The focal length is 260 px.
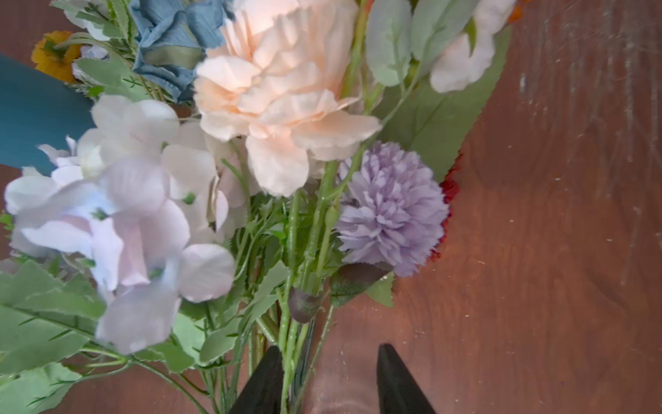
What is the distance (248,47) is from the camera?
8.7cm

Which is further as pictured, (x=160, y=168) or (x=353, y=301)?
(x=353, y=301)

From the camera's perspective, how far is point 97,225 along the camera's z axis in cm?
8.2

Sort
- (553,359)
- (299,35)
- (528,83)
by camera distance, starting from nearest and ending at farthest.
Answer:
(299,35) → (553,359) → (528,83)

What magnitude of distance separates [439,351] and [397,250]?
162 mm

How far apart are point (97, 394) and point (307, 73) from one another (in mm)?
387

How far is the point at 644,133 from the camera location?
208mm

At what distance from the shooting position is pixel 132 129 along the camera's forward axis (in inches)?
3.84

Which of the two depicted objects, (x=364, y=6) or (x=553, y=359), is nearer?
(x=364, y=6)

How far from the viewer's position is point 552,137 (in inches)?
8.68

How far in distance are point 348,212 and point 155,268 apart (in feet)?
0.231

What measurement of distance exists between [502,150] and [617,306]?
13.8 cm

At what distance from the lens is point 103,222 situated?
3.19 inches

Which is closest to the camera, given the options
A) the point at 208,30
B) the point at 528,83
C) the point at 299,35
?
the point at 299,35

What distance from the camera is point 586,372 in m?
0.199

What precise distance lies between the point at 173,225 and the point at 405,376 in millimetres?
85

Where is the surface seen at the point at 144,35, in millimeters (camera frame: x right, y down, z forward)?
(-112, -96, 161)

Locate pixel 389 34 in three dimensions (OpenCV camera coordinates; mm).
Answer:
(20, -54, 89)

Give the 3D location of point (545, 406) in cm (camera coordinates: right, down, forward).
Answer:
(16.7, 14.5, 20.2)

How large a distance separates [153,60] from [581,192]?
0.327m

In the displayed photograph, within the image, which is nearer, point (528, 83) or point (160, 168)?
point (160, 168)

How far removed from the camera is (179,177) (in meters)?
0.092

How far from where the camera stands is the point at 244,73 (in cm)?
8.7
